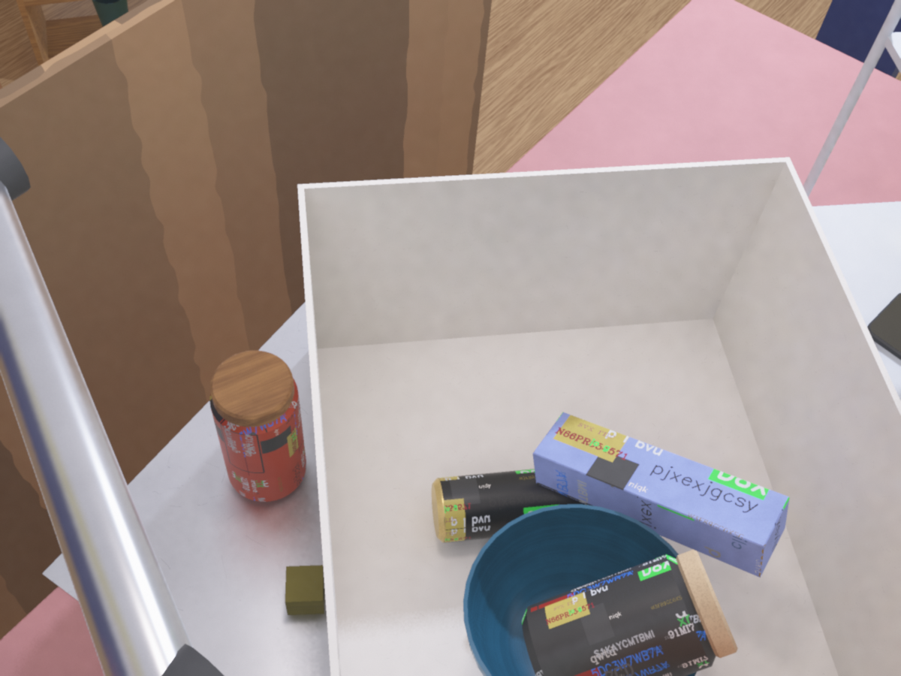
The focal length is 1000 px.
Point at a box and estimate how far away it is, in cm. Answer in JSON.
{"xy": [663, 492], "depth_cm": 74.8}
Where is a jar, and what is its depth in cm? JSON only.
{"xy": [631, 623], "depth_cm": 63.9}
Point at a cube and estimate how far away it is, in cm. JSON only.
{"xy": [305, 589], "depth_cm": 78.4}
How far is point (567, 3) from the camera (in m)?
2.54
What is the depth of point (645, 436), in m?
0.91
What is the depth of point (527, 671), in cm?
73.9
